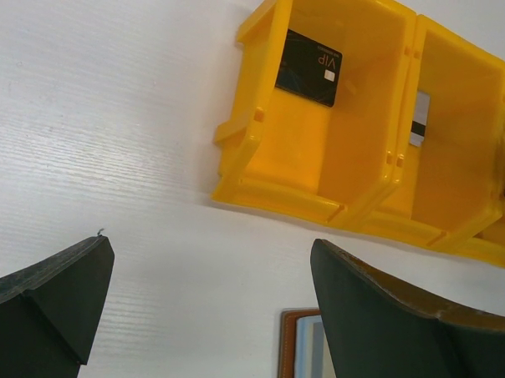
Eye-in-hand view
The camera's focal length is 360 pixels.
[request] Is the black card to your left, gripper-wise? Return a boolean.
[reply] false
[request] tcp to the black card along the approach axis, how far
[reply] approx. 221 millimeters
